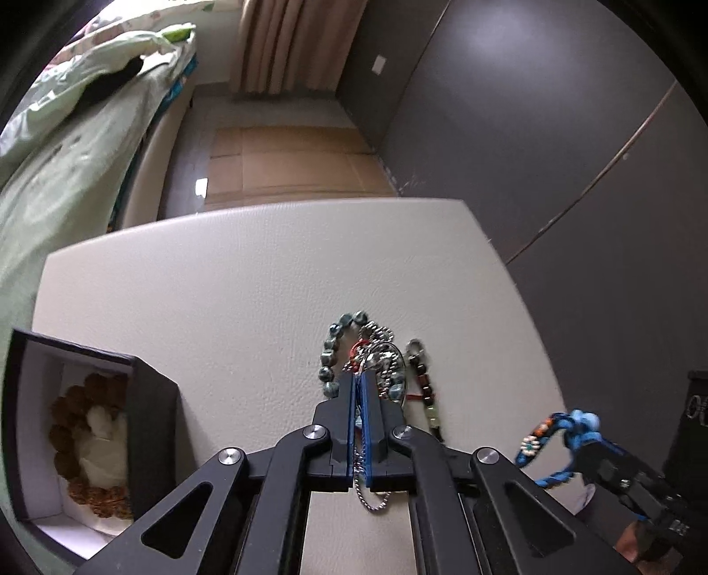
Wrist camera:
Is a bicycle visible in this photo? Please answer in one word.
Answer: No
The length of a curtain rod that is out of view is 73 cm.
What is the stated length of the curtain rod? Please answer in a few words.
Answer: 73 cm
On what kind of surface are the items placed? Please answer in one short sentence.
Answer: The items are on a smooth, cream-coloured tabletop.
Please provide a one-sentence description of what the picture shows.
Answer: A dark gripper reaches towards a cluster of beaded and chain bracelets on a pale surface, with an open box holding a brown beaded item at the left and a second gripper holding a blue braided item at the right.
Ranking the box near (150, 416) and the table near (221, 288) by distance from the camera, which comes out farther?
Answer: the table
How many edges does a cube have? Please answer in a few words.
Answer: Twelve edges
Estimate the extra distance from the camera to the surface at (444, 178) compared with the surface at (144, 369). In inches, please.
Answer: ~25 inches
